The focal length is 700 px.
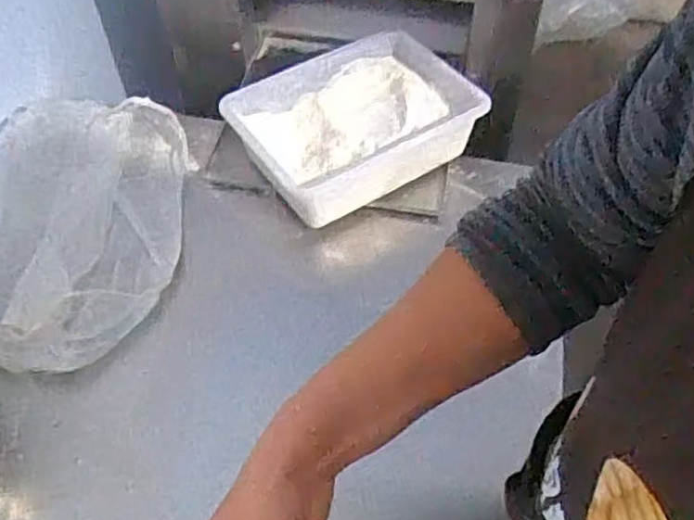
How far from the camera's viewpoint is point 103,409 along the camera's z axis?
0.83 m

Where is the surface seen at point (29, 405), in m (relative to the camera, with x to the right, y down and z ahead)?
(-0.357, 0.163, 0.801)

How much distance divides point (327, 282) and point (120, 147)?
0.36m

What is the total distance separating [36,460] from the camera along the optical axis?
78.6 centimetres

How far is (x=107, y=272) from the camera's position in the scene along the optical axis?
91.8 cm

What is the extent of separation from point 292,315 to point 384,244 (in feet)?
0.54

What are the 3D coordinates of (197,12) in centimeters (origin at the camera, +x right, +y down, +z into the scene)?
(-23.2, -38.3, 107.2)

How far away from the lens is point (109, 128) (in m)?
0.99

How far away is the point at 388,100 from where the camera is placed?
1011mm

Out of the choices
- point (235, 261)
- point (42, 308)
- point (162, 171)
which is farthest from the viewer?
point (162, 171)

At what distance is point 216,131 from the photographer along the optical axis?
1030 mm

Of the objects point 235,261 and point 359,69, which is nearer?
point 235,261

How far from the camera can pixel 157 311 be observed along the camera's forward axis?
2.888 ft

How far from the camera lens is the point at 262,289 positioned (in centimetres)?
93.5

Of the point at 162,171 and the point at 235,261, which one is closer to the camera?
the point at 235,261

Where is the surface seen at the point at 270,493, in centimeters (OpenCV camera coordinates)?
(-4.6, 14.2, 43.2)

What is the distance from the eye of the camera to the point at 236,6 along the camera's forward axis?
3.556 feet

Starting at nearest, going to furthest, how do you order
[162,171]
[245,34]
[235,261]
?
[235,261] < [162,171] < [245,34]

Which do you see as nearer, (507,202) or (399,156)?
(507,202)

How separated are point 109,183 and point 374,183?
0.37m

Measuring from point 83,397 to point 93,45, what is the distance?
579 mm

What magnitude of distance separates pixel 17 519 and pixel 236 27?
767mm

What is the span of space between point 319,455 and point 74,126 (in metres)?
0.71
